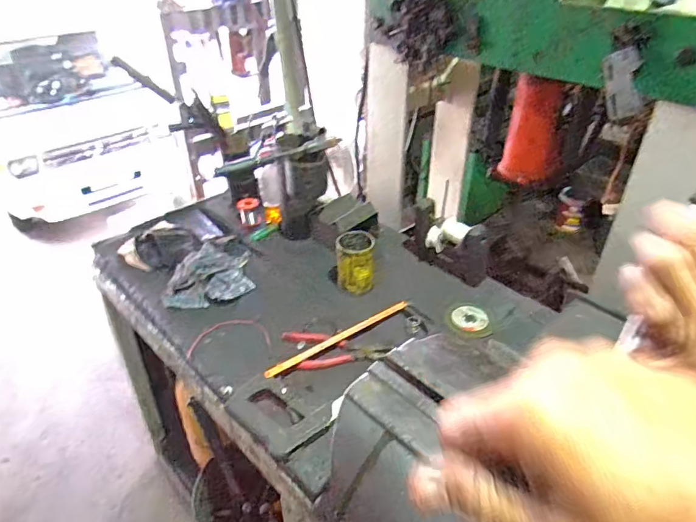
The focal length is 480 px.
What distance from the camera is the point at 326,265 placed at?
109.9cm

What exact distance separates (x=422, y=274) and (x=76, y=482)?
1.40 metres

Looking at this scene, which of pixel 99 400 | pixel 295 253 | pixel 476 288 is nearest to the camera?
pixel 476 288

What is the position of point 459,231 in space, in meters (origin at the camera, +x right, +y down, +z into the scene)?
(0.227, -0.061, 0.976)

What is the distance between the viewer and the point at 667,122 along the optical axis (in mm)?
779

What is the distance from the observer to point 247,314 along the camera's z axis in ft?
3.12

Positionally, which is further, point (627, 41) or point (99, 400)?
point (99, 400)

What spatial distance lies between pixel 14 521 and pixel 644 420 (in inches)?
75.12

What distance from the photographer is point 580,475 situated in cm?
14.7

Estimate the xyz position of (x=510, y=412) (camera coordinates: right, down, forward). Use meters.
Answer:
(0.057, 0.053, 0.166)

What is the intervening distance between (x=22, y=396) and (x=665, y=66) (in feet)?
7.12

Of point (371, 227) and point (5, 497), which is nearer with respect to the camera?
point (371, 227)

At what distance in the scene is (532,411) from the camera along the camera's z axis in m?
0.16

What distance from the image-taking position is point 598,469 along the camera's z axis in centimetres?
14.4

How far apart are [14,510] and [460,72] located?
1.93 meters

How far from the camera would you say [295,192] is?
1.04 metres

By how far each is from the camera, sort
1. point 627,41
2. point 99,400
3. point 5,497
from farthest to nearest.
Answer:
1. point 99,400
2. point 5,497
3. point 627,41

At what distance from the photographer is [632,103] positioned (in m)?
0.78

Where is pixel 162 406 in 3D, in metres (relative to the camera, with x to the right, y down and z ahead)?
(-0.561, 0.440, 1.454)

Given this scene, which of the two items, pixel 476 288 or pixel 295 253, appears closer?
pixel 476 288

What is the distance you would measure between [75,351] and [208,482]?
1140 millimetres

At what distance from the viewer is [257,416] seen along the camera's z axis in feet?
2.39

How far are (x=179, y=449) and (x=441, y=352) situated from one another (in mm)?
1285
